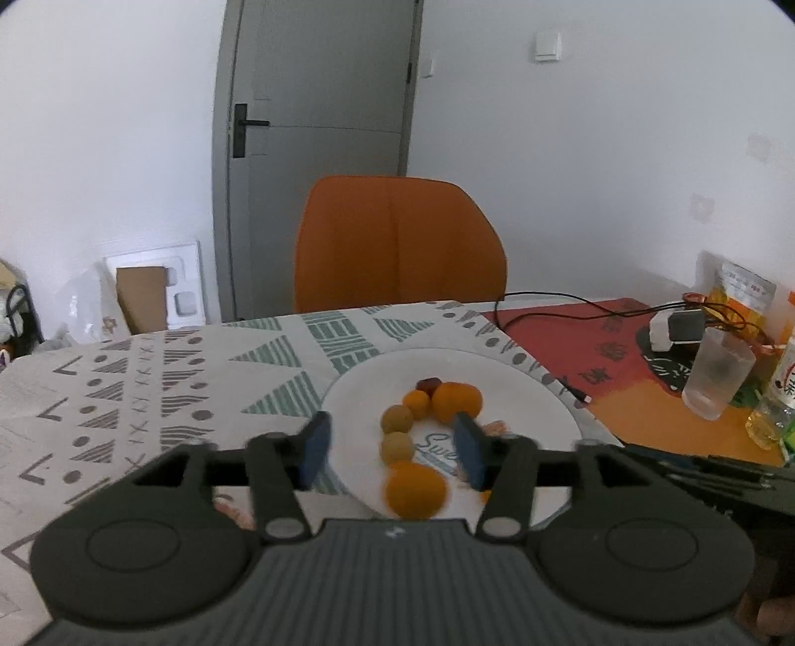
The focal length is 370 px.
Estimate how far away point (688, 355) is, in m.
0.496
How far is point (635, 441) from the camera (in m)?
0.317
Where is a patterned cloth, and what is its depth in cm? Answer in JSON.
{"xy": [84, 413], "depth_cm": 25.8}
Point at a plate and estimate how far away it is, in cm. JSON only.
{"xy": [357, 400], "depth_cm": 30.0}
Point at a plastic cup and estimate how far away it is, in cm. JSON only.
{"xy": [710, 382], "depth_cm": 34.7}
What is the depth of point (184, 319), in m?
1.496
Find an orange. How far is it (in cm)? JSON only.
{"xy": [453, 398], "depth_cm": 29.8}
